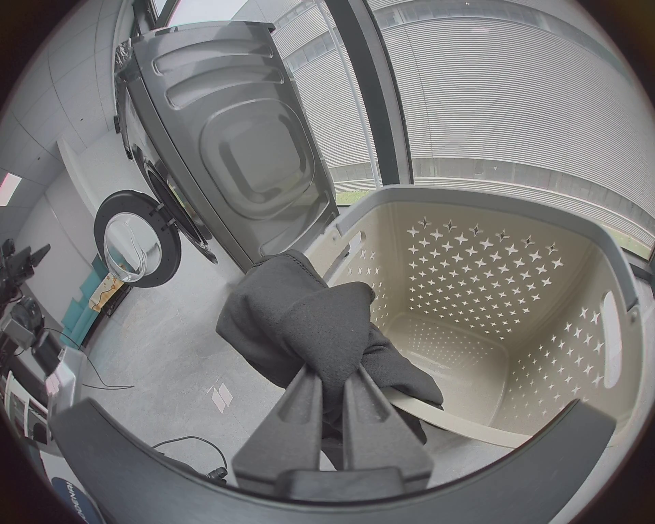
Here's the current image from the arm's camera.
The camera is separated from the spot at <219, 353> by 569 millimetres.
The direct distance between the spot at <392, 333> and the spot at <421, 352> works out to 88 millimetres.
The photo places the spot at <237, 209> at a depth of 336 millimetres.
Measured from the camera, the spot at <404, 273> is 360 millimetres away.
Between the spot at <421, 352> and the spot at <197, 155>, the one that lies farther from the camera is the spot at <421, 352>.
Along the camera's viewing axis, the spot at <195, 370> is 537 millimetres out.
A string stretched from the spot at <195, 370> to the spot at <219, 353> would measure 146 millimetres.
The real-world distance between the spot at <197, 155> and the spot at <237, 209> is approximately 134 millimetres.
